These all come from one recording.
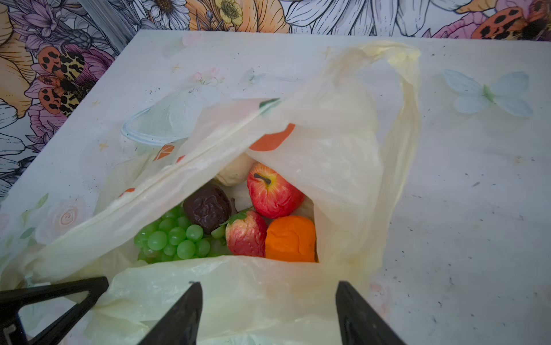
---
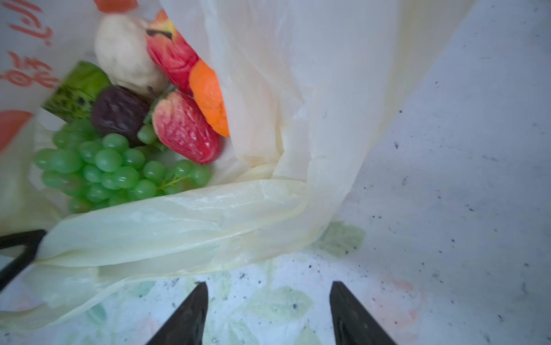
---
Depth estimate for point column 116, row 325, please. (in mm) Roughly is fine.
199 millimetres
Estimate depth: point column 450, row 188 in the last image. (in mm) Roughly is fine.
158 millimetres
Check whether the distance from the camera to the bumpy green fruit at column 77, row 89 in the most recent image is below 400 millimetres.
Yes
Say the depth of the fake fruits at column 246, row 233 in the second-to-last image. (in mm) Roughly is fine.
212 millimetres
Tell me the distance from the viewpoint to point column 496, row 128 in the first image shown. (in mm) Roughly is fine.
259 millimetres
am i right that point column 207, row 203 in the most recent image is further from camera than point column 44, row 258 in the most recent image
No
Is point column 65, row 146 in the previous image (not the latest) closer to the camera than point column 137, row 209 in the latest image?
No
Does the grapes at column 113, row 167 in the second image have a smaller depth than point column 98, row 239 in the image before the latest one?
No
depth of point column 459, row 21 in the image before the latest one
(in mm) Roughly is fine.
323 millimetres
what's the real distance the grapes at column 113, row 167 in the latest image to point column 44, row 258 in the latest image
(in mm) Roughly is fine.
101 millimetres
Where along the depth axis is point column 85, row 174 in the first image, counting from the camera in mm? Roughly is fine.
357 millimetres
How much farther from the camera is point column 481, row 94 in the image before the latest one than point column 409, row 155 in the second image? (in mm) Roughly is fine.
113 millimetres
